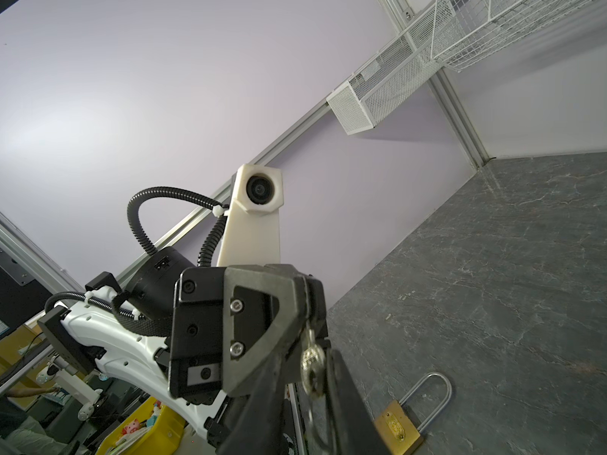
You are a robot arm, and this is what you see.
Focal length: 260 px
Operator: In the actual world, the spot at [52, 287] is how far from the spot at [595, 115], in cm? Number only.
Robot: 115.7
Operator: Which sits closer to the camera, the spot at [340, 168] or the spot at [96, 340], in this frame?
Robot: spot at [96, 340]
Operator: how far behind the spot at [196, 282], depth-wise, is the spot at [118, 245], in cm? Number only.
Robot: 46.0
